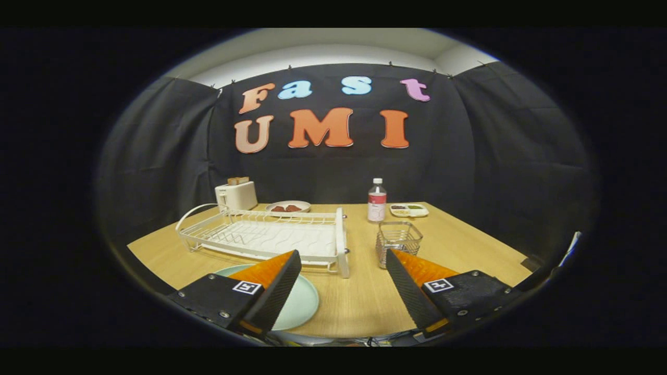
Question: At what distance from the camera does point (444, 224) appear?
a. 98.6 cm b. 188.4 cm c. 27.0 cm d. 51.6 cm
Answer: d

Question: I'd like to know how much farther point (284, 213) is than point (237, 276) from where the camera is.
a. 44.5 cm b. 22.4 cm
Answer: a

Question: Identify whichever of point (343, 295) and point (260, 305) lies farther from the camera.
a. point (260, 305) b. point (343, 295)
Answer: b

